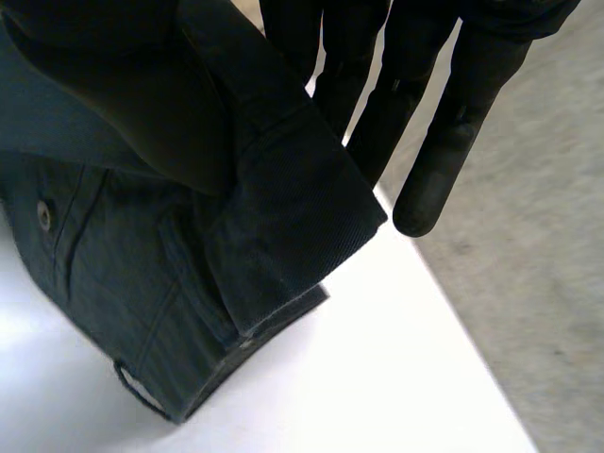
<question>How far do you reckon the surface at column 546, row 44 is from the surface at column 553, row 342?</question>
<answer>43.9 cm.</answer>
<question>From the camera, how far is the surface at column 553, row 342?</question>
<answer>55.2 cm.</answer>
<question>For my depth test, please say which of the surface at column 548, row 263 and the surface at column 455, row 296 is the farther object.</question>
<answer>The surface at column 455, row 296.</answer>
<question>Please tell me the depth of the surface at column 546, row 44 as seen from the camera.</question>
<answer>53.6 cm.</answer>
